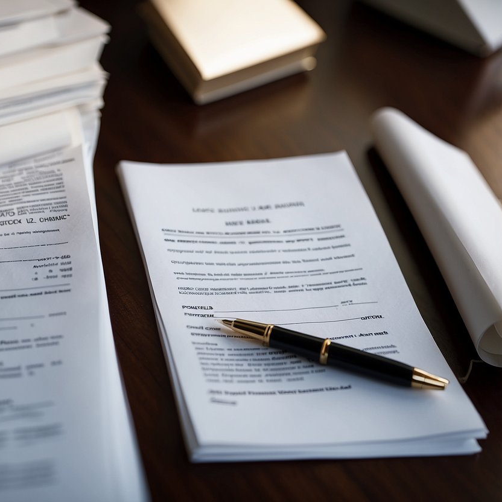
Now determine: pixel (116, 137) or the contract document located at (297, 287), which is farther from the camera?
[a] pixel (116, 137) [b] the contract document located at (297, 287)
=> [a]
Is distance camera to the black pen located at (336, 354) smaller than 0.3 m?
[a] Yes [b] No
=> [b]
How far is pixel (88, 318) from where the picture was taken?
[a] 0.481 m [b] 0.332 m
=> [a]
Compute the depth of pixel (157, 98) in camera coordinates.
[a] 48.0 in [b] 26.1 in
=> [b]
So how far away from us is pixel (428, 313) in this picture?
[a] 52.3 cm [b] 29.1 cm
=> [a]
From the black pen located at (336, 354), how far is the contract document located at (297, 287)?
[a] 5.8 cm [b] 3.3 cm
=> [a]
